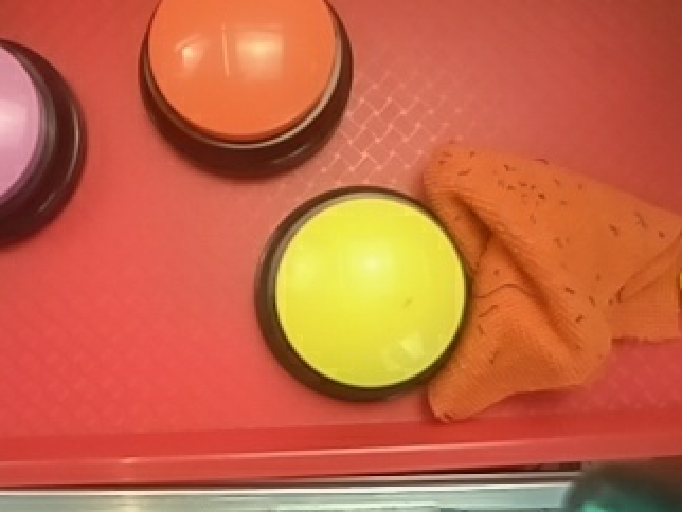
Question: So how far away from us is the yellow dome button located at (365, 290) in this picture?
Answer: 25.7 cm.

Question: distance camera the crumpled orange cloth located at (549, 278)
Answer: 25.4 cm.

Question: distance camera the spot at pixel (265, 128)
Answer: 26.5 cm.

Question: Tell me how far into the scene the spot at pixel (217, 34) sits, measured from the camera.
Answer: 26.4 cm.

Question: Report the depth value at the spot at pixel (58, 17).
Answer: 30.0 cm.

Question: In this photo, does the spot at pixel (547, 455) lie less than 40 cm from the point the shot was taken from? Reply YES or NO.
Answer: YES.

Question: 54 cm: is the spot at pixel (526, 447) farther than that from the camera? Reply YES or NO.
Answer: NO.

